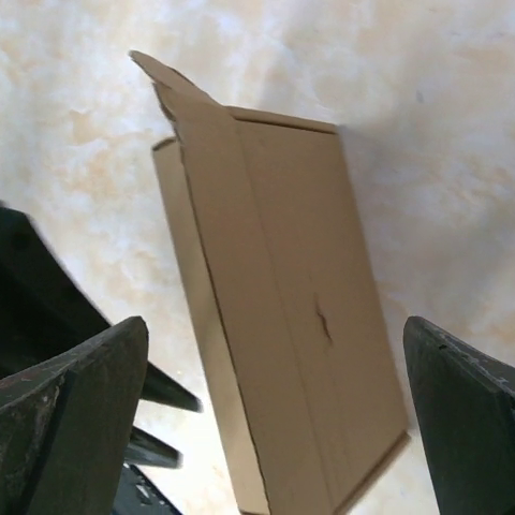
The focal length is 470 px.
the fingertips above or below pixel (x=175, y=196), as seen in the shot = below
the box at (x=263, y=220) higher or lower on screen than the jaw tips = higher
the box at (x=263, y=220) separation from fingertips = 6.1 centimeters
